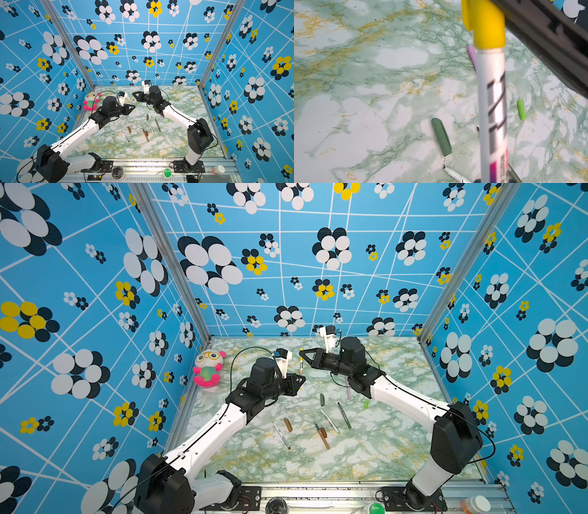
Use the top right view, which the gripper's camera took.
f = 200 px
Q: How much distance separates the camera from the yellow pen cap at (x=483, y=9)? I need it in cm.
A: 6.0 centimetres
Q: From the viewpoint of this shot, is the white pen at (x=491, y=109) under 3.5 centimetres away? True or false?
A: false
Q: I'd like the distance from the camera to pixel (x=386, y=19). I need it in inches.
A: 15.1 inches
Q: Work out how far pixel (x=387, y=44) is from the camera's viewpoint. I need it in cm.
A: 36.8 centimetres
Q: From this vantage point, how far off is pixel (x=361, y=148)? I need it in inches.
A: 12.0 inches
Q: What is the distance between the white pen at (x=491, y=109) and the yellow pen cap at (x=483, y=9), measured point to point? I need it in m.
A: 0.030 metres
